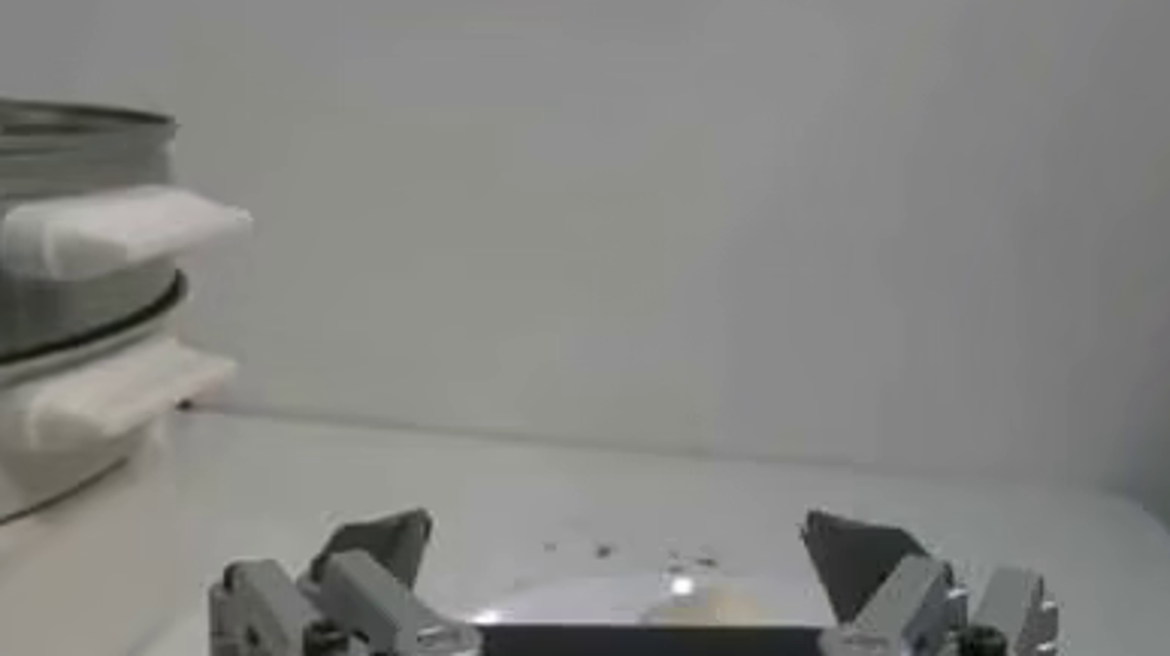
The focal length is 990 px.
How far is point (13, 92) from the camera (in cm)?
69.0
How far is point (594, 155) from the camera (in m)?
0.634
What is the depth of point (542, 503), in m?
0.581
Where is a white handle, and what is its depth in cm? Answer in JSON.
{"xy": [74, 237], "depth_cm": 31.1}
